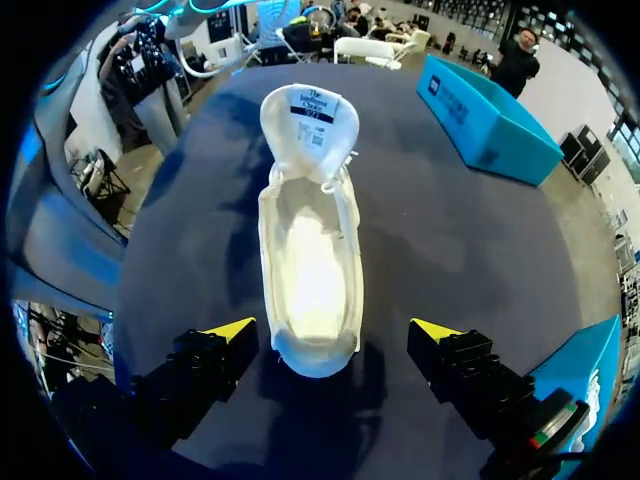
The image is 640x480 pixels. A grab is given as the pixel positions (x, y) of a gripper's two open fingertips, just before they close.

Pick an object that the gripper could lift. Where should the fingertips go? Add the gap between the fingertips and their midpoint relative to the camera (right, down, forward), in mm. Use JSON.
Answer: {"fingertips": [[256, 265], [366, 255]], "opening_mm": 90, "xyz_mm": [-18, 12, 166]}

